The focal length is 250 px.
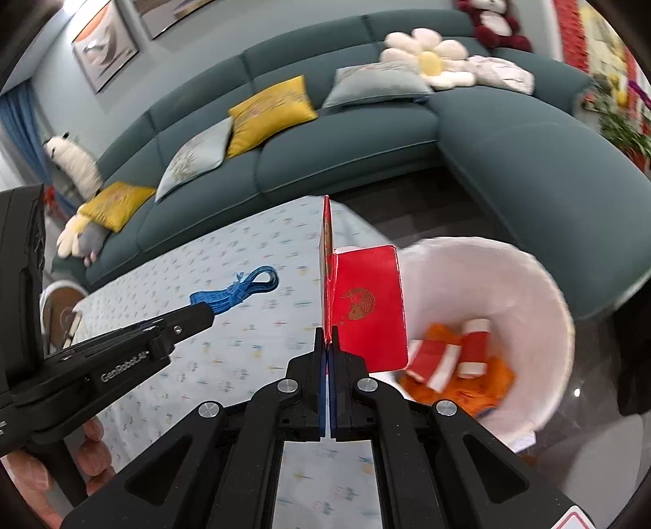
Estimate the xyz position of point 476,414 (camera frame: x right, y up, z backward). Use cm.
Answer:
(21.7, -20.4, -27.9)

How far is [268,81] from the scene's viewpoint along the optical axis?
104.1cm

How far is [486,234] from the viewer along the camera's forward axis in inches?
32.16

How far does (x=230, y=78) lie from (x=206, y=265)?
1.26 meters

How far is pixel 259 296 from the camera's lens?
369 mm

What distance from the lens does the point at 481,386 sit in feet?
1.03

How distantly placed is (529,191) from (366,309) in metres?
0.52

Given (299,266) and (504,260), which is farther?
(299,266)

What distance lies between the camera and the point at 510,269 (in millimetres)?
259

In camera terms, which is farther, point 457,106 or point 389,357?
point 457,106

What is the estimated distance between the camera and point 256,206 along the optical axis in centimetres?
91.5

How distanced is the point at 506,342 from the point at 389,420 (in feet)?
1.22

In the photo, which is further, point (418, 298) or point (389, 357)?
point (418, 298)

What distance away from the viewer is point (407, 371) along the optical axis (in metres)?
0.35

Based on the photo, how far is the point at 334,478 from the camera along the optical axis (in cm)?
19.0

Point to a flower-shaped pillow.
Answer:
(427, 56)

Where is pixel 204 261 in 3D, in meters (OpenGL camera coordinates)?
(-0.257, 0.027, -0.484)

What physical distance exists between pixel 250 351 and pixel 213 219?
0.77 meters
